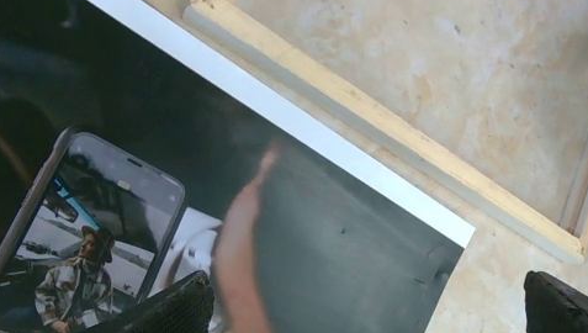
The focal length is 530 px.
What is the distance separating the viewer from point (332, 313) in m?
0.325

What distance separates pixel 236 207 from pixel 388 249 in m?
0.105

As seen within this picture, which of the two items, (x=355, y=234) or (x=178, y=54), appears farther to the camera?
(x=355, y=234)

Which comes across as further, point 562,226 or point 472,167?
point 562,226

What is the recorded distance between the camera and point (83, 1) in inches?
11.76

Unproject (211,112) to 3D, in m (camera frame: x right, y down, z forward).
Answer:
(-0.045, -0.029, 0.314)

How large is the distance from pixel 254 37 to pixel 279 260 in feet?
0.438

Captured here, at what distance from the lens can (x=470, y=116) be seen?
0.384 metres

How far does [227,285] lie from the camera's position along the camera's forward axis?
1.003ft

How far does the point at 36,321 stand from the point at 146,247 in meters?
0.061

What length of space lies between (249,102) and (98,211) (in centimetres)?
10.2

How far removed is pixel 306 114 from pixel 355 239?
8.5cm

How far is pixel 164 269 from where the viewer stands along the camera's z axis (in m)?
0.296

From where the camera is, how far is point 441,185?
0.369 m

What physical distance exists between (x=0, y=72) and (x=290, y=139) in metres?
0.149

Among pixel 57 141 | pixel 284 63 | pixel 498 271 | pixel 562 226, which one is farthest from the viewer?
pixel 562 226

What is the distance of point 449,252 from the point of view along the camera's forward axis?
0.356m

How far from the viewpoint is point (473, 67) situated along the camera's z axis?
0.390 metres

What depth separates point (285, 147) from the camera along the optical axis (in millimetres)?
327

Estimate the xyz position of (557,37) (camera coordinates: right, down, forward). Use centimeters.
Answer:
(21.8, -10.7, 42.4)

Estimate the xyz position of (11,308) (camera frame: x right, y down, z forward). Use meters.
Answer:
(-0.134, 0.069, 0.270)

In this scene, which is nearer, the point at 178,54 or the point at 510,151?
the point at 178,54

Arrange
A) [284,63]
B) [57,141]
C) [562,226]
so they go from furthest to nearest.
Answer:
[562,226] → [284,63] → [57,141]
